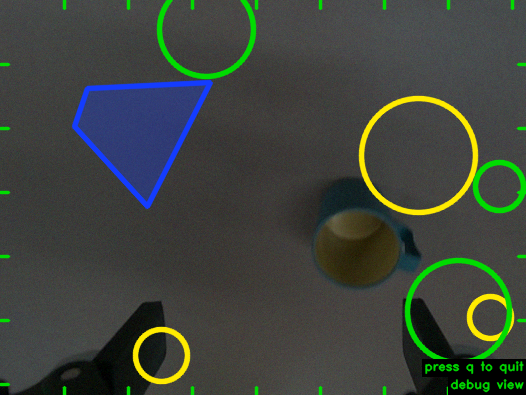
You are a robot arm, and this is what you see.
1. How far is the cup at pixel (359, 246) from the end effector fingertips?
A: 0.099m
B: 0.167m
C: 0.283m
C
